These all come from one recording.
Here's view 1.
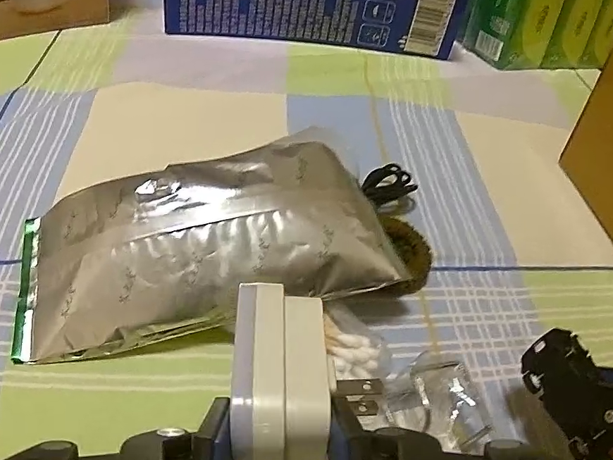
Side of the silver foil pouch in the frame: left.
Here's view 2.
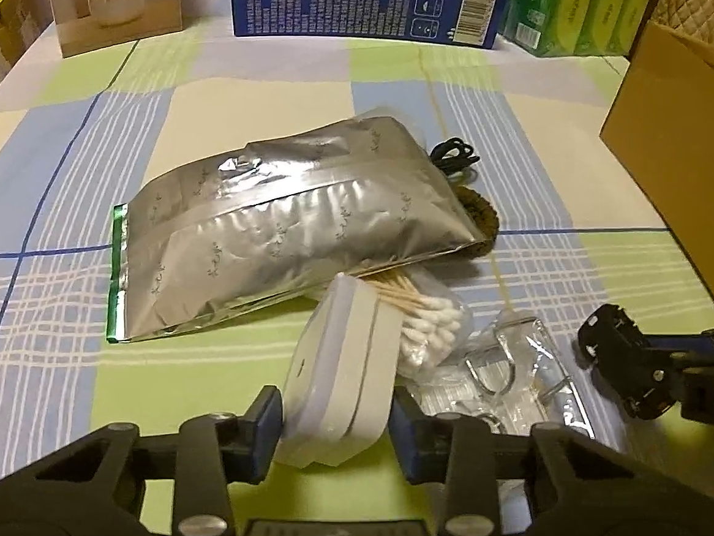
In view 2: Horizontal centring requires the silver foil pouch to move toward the right.
